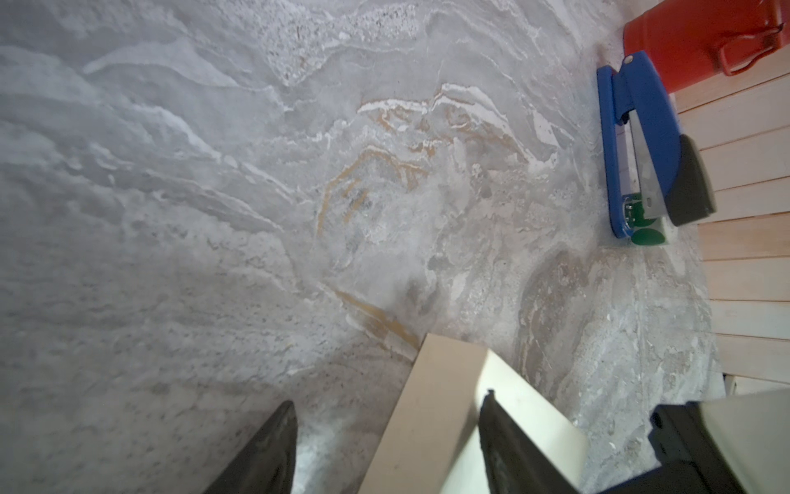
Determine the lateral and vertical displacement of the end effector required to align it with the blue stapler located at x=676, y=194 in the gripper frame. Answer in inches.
right by 9.3 in / up by 1.0 in
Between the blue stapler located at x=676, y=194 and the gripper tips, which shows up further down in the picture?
the gripper tips
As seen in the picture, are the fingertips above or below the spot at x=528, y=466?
above
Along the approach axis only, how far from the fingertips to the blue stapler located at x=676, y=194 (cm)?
about 15.9 cm
